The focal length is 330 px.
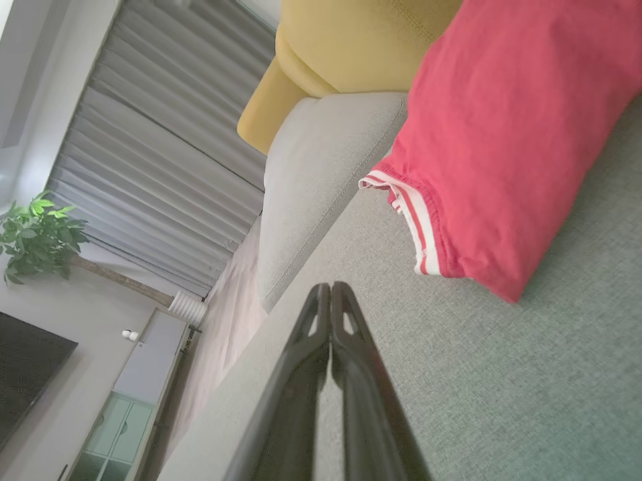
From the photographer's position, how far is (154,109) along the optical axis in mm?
3513

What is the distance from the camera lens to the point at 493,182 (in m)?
0.169

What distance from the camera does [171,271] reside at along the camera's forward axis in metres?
4.194

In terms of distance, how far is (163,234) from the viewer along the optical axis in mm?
3987

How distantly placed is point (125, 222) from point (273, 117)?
2306 mm

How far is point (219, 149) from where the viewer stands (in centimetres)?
373.7

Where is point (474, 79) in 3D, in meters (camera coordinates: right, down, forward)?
(0.092, -0.096, 0.201)

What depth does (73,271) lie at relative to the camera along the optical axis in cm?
335.1

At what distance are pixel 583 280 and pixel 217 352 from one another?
243.2 centimetres

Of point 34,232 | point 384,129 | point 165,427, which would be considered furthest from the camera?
point 34,232

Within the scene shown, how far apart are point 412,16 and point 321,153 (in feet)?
1.209

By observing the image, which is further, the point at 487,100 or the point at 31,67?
the point at 31,67

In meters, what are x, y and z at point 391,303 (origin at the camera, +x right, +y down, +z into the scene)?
(0.052, 0.046, 0.237)

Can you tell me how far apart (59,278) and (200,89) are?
2.346m

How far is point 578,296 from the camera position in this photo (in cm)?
14.1

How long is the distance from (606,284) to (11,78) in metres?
4.108

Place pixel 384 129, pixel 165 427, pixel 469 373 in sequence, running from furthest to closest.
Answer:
pixel 165 427, pixel 384 129, pixel 469 373

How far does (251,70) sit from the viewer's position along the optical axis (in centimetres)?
350.7

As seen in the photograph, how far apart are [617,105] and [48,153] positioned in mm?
4550

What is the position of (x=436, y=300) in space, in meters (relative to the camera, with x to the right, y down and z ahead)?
(0.073, 0.038, 0.205)

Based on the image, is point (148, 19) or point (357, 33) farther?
point (148, 19)

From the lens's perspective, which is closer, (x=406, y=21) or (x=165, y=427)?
(x=406, y=21)

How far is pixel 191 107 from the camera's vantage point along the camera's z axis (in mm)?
3556
